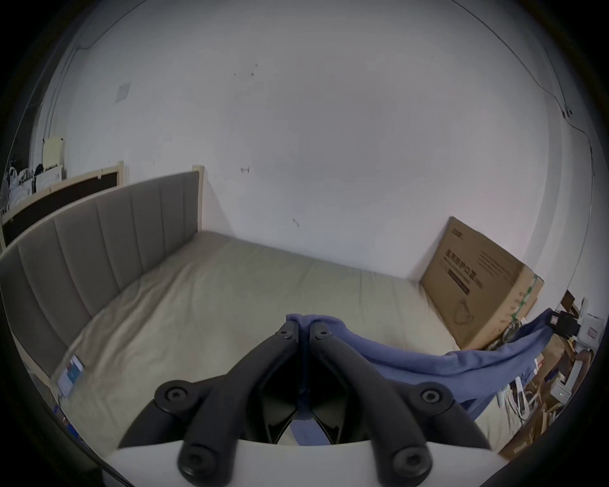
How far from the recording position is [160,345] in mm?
347

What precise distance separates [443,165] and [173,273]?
1.448m

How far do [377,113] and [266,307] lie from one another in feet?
3.344

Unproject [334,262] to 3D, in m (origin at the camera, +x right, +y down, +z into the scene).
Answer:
(0.176, 0.108, 1.069)

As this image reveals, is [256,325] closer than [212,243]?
Yes

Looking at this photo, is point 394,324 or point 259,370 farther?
point 394,324

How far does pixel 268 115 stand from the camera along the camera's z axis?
2.449ft

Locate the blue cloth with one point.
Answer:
[429,366]

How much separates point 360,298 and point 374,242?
14.31 inches

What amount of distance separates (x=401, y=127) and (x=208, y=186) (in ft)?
3.643

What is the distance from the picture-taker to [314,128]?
0.764m

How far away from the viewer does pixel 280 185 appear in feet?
2.956

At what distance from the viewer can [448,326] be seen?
0.693 meters

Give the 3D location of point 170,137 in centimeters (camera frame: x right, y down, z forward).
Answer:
(-84.7, -67.0, 78.9)

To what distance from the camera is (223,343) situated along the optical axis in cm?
43.5

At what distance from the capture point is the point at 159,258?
64.4 cm

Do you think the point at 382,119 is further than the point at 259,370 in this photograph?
Yes

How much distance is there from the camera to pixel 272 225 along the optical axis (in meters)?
0.997
